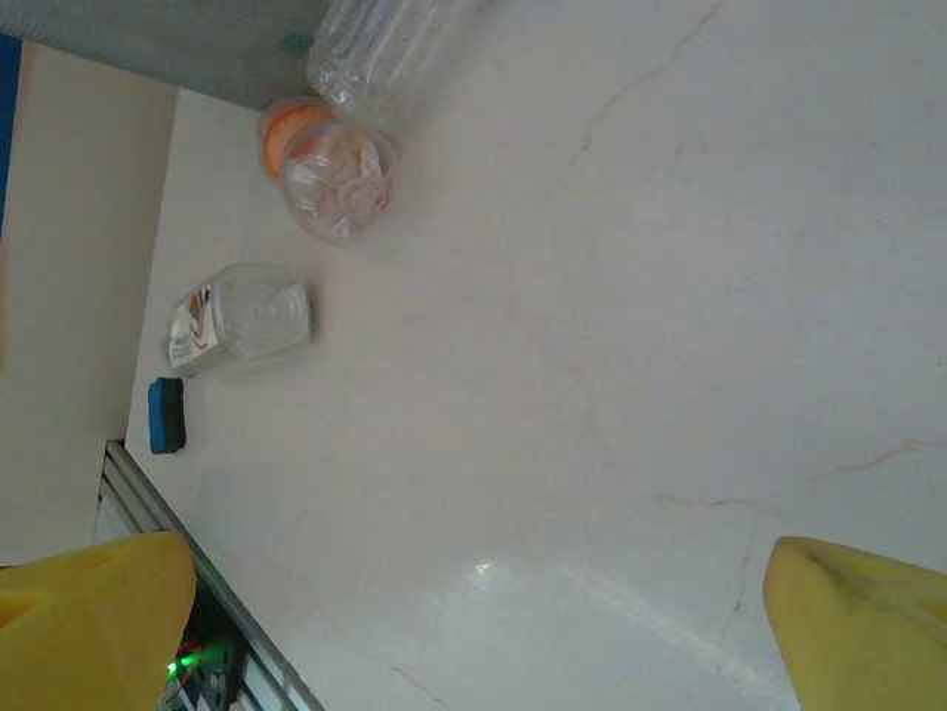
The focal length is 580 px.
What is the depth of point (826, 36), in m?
0.19
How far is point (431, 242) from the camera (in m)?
0.32
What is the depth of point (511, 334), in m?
0.28
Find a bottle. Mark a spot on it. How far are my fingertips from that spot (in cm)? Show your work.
Where the fingertips would meet: at (478, 563), depth ≈ 9.4 cm
Bottle: at (247, 311), depth ≈ 35.7 cm
Forward = object depth − fingertip depth = 35.7 − 9.4 = 26.3 cm
Right of the fingertips ≈ -13.9 cm
Down from the fingertips ≈ -6.1 cm
Total distance = √(forward² + right² + down²) = √(26.3² + (-13.9)² + (-6.1)²) = 30.4 cm
